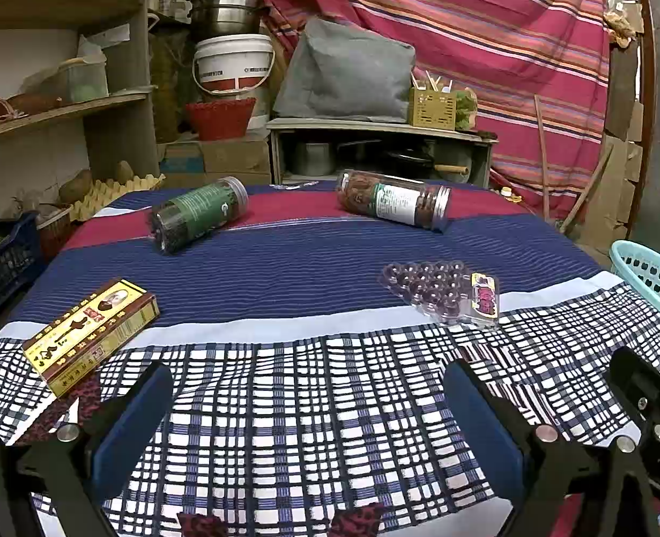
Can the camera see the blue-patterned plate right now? no
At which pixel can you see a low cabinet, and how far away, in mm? <376, 150>, 1175 millimeters
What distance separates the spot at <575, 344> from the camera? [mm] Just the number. 226
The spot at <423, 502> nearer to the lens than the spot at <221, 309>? yes
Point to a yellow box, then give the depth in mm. <91, 335>, 201 millimeters
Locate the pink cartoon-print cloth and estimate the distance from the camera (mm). no pink cartoon-print cloth visible
